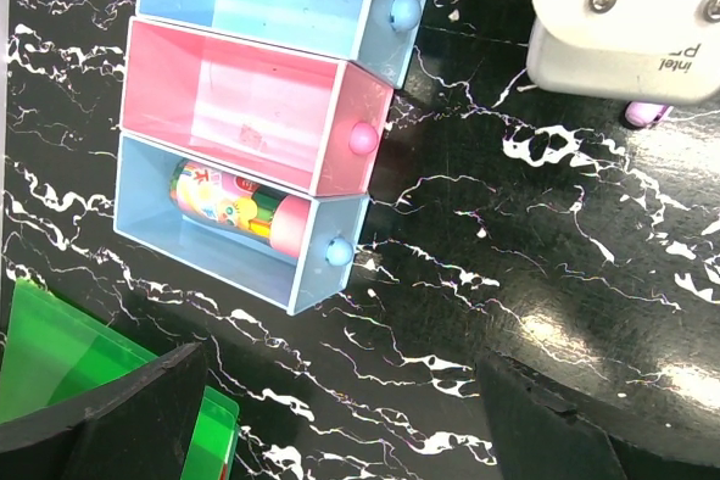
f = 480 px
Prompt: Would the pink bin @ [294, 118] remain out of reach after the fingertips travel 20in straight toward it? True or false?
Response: false

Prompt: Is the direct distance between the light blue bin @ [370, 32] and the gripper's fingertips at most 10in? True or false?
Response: true

